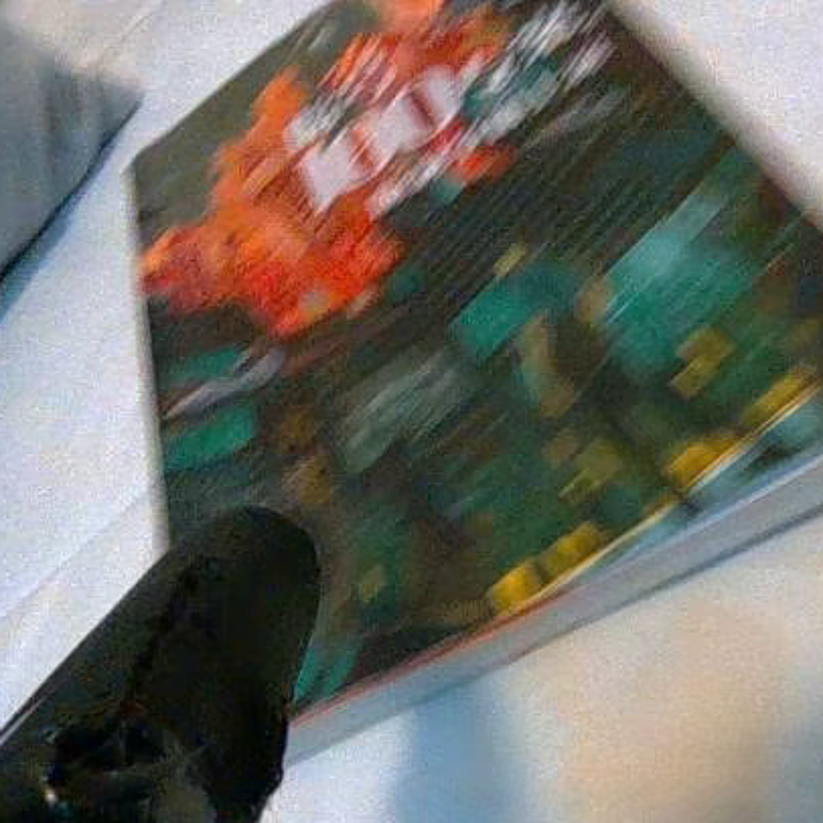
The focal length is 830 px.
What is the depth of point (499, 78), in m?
0.198
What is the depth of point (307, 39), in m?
0.242
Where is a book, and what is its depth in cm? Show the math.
Location: (483, 345)
Endpoints: (158, 455), (768, 163)
Apparent span = √((768 − 158)² + (455 − 163)²) = 676 px
Physical span ≈ 14.4 cm
Depth = focal length × physical span / apparent span = 830 × 14.4 / 676 = 17.7 cm
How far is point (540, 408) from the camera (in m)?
0.150
